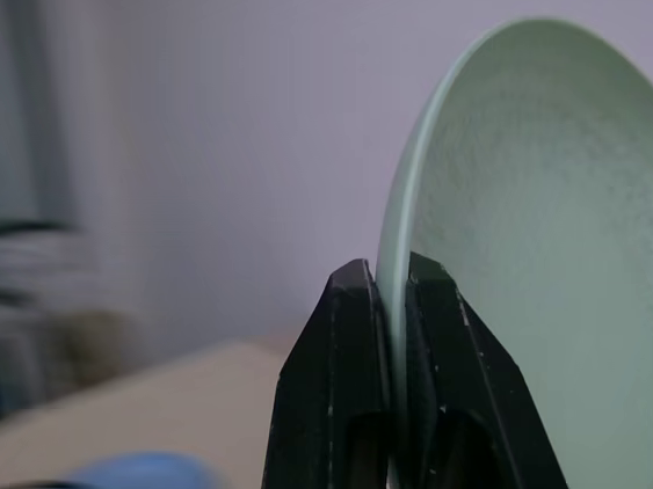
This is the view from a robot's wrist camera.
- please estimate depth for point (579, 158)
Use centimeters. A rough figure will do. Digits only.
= 16
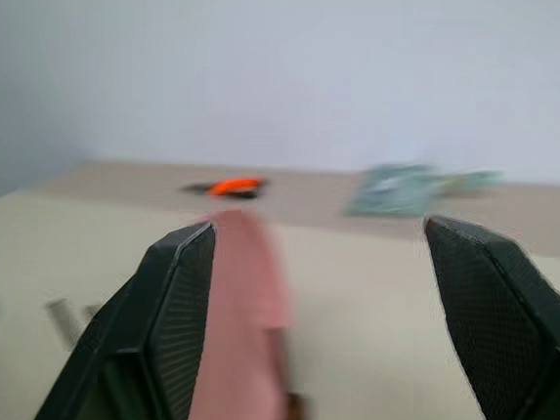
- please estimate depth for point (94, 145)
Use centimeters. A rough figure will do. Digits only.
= 90
